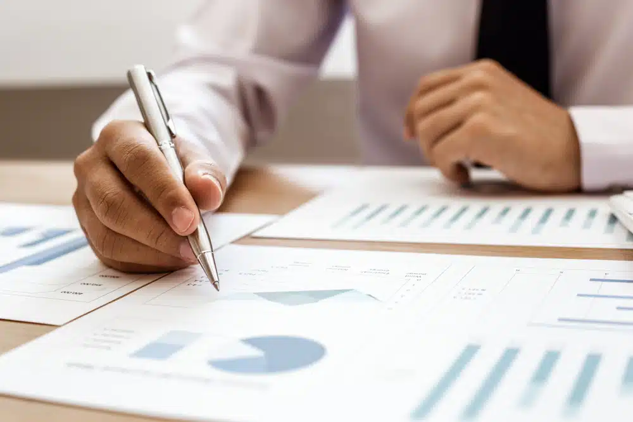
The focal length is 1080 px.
> how wide the pen clip is? Give it in cm.
0.4
> What is the true length of the silver pen, not its size in pixels? Give it in cm.
13.3
> How long is the pen clip please? Give it in cm.
4.1
> Work out how far the pen clip is from the camera's viewpoint. Give it in cm.
62.4
> Camera distance of the silver pen? Give it in cm.
58.8
